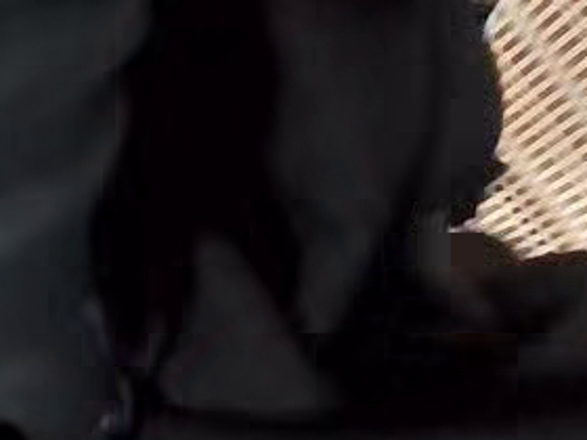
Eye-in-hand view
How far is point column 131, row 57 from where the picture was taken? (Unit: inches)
approx. 3.0 inches
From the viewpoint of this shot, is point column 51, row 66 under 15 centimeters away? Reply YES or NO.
YES
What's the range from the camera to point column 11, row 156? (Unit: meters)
approx. 0.066 meters
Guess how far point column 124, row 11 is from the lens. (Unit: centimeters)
approx. 7.0 centimeters
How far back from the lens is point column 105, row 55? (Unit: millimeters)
approx. 69 millimeters
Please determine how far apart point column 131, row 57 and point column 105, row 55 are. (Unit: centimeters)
approx. 0.7 centimeters
